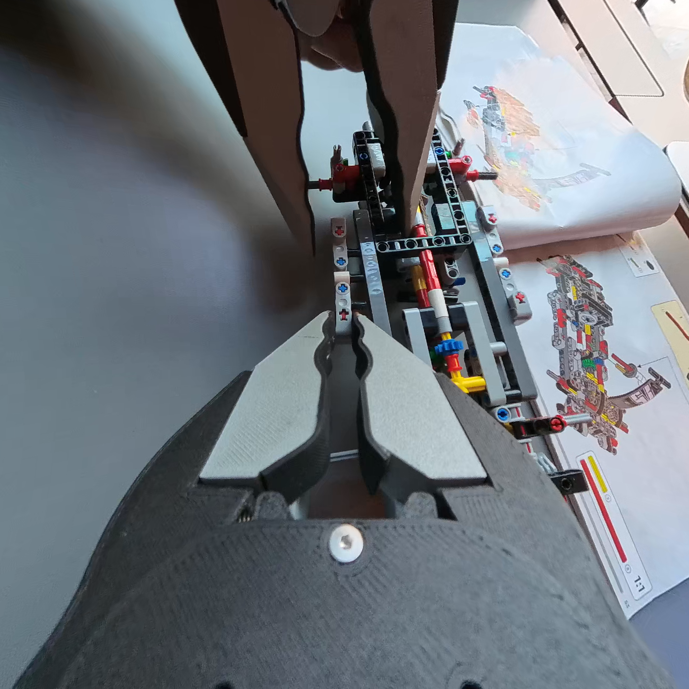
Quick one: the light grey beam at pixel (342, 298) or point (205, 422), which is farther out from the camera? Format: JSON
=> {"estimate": "light grey beam at pixel (342, 298)"}
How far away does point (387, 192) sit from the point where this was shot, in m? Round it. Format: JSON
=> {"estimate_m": 0.18}
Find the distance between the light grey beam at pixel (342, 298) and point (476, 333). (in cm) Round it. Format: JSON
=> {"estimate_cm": 7}
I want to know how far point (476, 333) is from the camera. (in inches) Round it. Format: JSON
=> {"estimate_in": 6}
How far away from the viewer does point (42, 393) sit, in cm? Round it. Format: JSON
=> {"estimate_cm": 15}
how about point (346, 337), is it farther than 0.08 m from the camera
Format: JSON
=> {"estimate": true}
